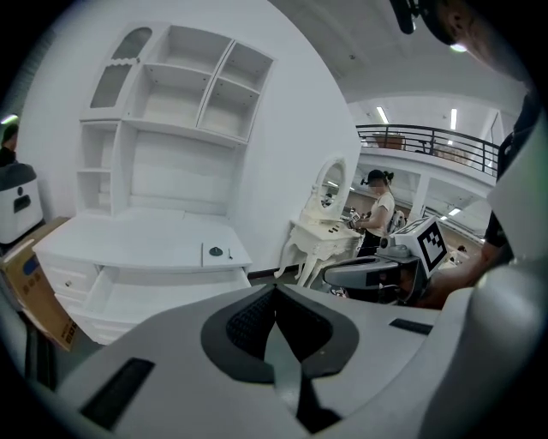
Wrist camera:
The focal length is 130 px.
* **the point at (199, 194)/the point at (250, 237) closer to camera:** the point at (199, 194)
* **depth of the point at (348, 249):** 1.46 m
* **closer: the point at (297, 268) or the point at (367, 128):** the point at (297, 268)
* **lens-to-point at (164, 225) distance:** 0.56 m
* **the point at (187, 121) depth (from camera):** 0.62 m
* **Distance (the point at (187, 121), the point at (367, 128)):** 4.92 m
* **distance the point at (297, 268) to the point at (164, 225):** 1.67 m
